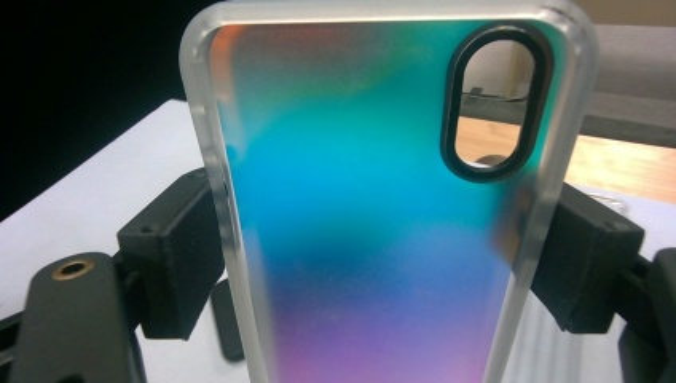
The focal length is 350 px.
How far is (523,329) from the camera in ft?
0.81

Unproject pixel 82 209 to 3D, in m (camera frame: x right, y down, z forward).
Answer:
(-0.343, 0.023, 0.462)

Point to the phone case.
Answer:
(375, 209)

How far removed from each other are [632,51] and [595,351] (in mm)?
1501

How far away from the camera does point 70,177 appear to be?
52.8 cm

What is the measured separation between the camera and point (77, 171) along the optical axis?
1.758 feet

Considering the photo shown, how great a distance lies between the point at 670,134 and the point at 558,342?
1.47 m

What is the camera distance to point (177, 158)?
0.49 meters

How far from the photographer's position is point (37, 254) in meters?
0.42

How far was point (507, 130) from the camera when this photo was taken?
1.327ft

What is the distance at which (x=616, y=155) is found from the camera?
378 mm

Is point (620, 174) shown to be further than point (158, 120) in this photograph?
No

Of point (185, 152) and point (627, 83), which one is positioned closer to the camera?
point (185, 152)

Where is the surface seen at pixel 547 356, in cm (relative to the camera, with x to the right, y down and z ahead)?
(14.2, 11.1, 23.1)

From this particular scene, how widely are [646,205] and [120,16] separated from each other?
1.11 meters

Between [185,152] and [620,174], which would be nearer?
[620,174]

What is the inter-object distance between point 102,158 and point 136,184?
0.12 metres

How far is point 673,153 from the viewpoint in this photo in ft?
1.19
